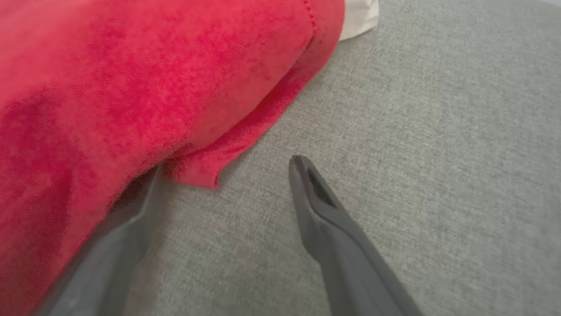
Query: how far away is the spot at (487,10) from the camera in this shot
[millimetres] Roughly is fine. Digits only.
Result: 173
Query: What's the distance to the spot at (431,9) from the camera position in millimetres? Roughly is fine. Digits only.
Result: 168
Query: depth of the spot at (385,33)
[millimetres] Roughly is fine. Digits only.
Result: 154
